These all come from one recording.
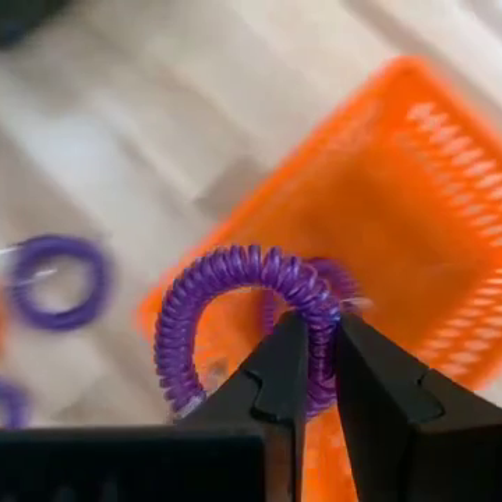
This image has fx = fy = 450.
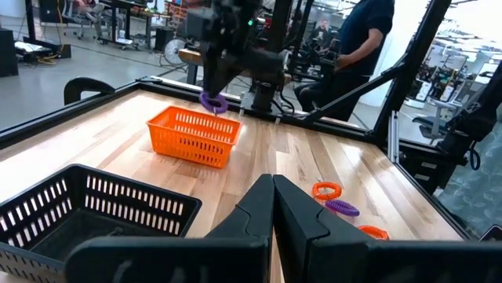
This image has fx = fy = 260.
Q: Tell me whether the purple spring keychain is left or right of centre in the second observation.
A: Right.
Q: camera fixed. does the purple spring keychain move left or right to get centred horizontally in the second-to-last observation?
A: Right.
